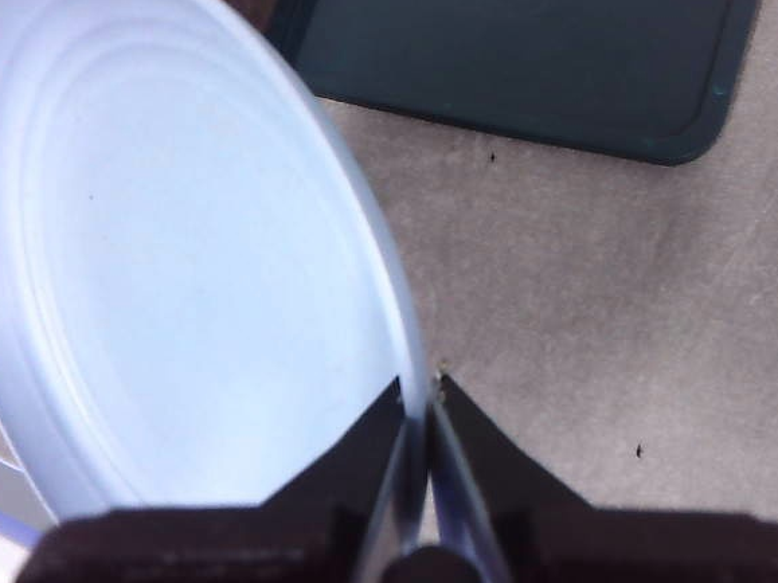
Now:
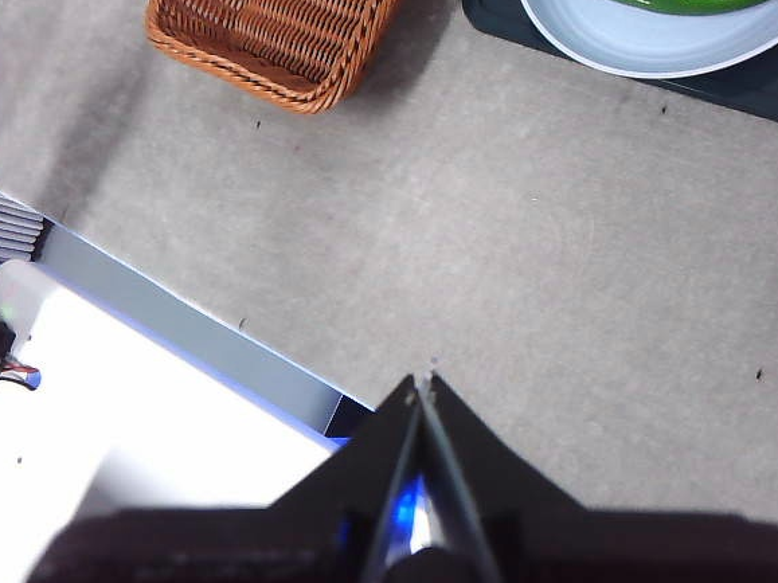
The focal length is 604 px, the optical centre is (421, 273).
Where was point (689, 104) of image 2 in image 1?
[518, 147]
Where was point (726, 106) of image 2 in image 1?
[557, 146]
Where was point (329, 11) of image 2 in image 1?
hidden
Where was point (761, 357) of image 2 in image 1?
[636, 432]
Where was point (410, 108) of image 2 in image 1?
hidden
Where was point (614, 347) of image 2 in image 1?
hidden
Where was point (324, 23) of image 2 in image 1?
hidden
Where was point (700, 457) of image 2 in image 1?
hidden
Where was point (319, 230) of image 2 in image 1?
hidden
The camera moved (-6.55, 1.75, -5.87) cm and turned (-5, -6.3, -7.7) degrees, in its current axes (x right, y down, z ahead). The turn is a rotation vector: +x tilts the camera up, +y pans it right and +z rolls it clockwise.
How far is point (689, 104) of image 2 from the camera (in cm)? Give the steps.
In image 1: (518, 147)
Lens distortion: small
Without the rotation = (518, 147) rotated by (5, 6.3, 7.7) degrees = (611, 106)
Disparity in x = 611 − 689 = -78 px
Pixels from centre = 611 − 421 = 190 px
Depth = (focal length × move right − pixels from centre × move ahead) ÷ disparity = (604 × (-6.55) − 190 × (-5.87)) ÷ (-78) = (-3956.2 − (-1115.3)) ÷ (-78) = -2840.9 ÷ (-78) = 36.4 cm
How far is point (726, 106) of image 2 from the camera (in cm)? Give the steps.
In image 1: (557, 146)
Lens distortion: small
Without the rotation = (557, 146) rotated by (5, 6.3, 7.7) degrees = (653, 110)
Disparity in x = 653 − 726 = -73 px
Pixels from centre = 653 − 421 = 232 px
Depth = (focal length × move right − pixels from centre × move ahead) ÷ disparity = (604 × (-6.55) − 232 × (-5.87)) ÷ (-73) = (-3956.2 − (-1361.84)) ÷ (-73) = -2594.36 ÷ (-73) = 35.5 cm
